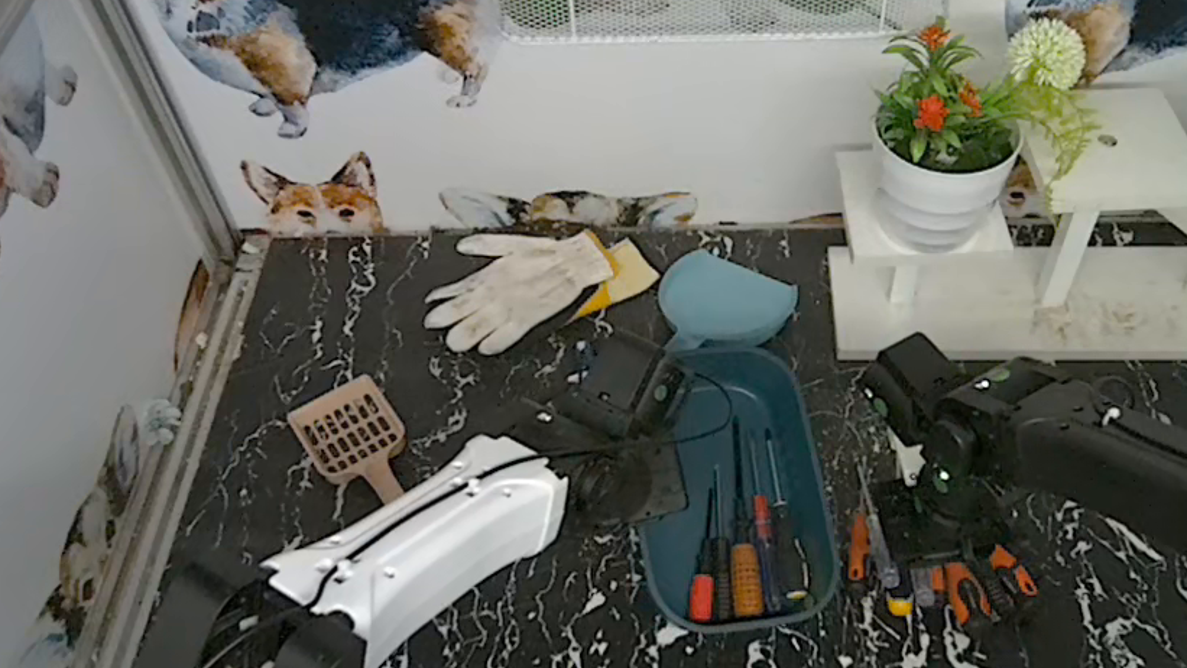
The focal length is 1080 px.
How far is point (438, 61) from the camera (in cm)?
110.4
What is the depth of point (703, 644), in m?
0.927
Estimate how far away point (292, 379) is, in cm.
112.1
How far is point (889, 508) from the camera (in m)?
0.851
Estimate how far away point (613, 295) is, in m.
1.174
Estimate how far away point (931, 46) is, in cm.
89.3
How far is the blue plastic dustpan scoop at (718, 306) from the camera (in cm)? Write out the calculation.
Actual size ≈ 14.4 cm
Edges: (657, 282), (780, 331)
Size in the image = √((780 − 657)² + (331 − 282)²) = 132 px
Depth = focal length × actual size / size in the image = 1080 × 14.4 / 132 = 117.8 cm
